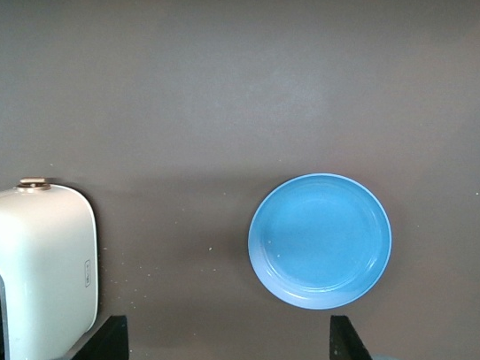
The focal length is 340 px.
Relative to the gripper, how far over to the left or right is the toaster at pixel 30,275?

Left by 22.1 centimeters

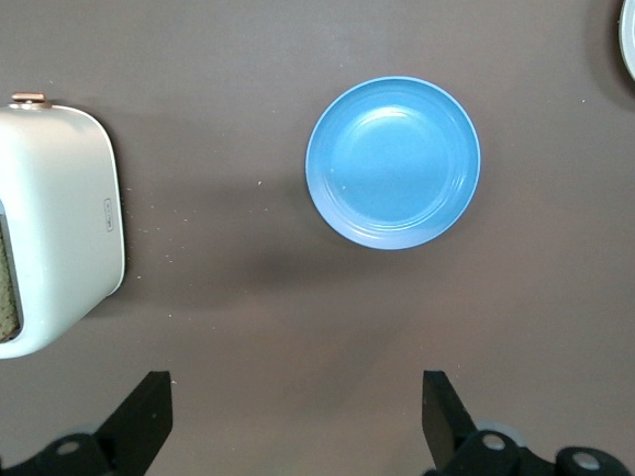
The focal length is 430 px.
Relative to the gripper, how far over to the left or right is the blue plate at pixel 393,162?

Right by 9.0 centimeters

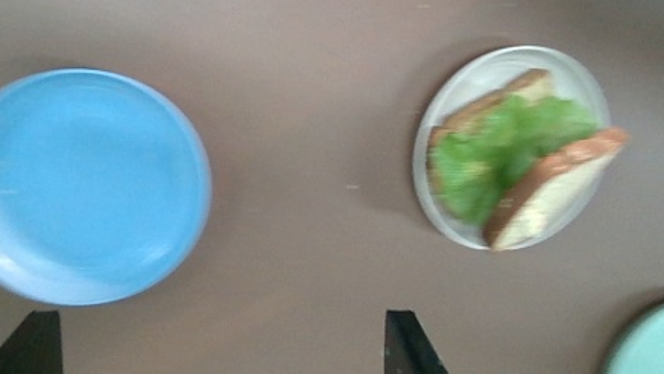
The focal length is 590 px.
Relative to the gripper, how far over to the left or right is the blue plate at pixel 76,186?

Left by 14.2 centimeters

